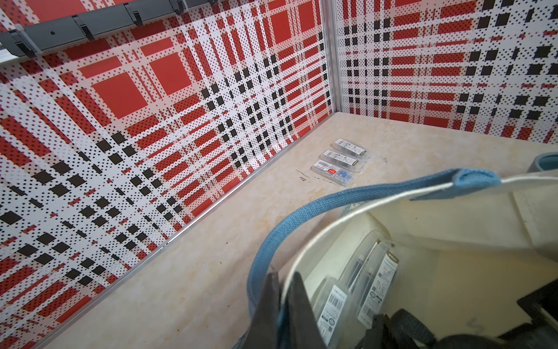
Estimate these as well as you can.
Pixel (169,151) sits twenty-one inches from the camera.
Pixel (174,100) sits twenty inches from the camera.
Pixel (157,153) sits twenty inches from the camera.
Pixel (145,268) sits twenty inches from the camera.
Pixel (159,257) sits twenty-one inches from the camera.
